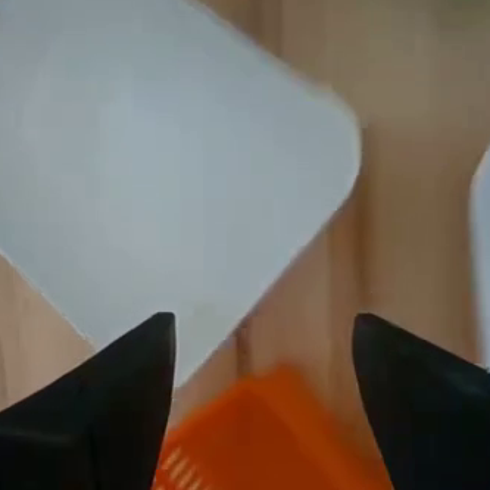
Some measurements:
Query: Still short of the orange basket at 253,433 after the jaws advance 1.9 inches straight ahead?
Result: yes
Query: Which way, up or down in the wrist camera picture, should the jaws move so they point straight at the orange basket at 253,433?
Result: In the picture, down.
